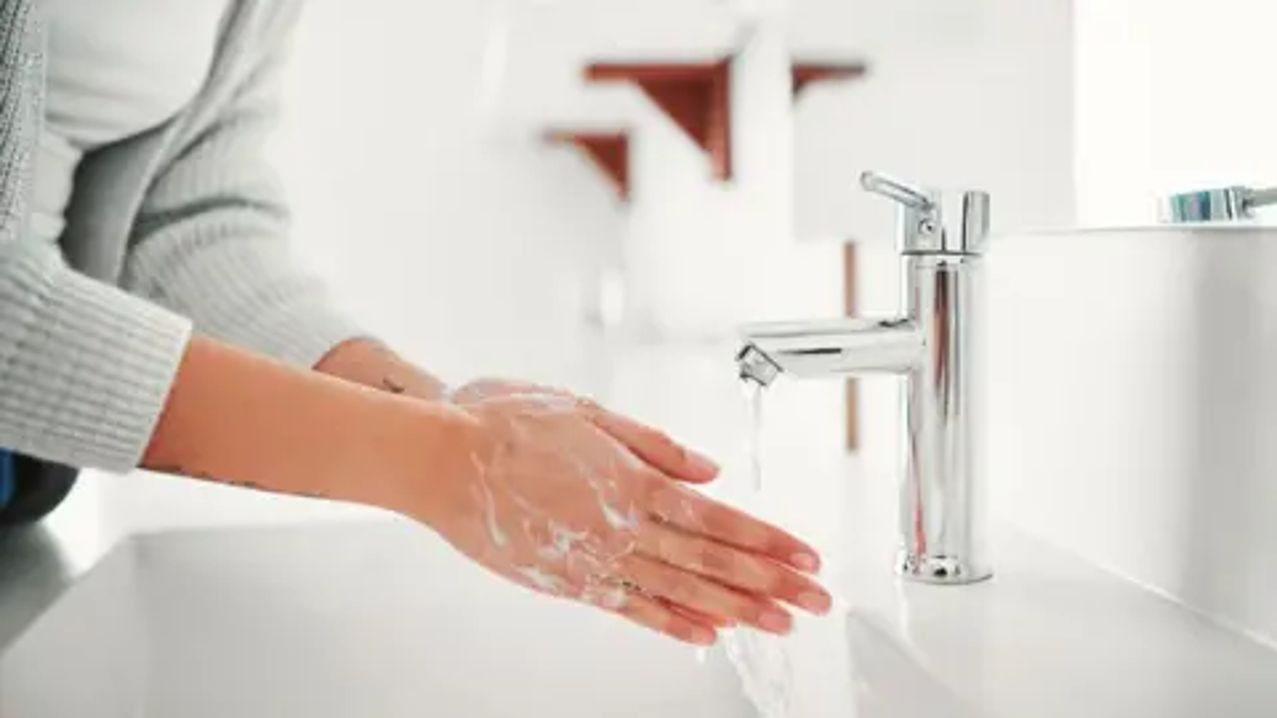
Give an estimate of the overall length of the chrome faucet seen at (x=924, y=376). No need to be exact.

Approximately 19 centimeters.

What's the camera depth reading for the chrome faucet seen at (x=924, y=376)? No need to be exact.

Approximately 89 centimeters.

